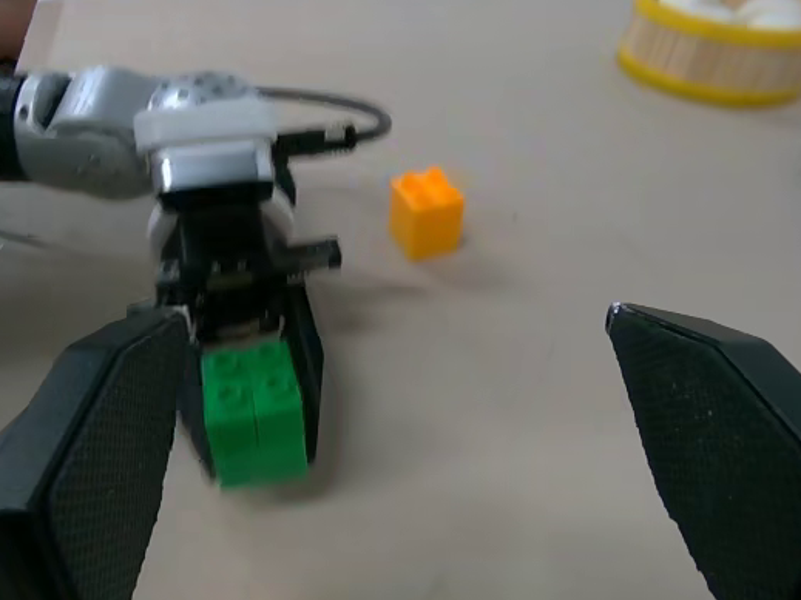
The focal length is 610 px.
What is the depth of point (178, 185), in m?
0.23
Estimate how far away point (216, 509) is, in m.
0.23
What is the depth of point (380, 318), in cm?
30.6
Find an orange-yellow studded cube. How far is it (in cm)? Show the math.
Position in the image: (426, 201)
Edges: (427, 170), (427, 256)
Size in the image = 256 − 170 = 86 px
Physical size ≈ 4.9 cm
Distance from the camera = focal length × physical size / size in the image = 610 × 4.9 / 86 = 34.8 cm
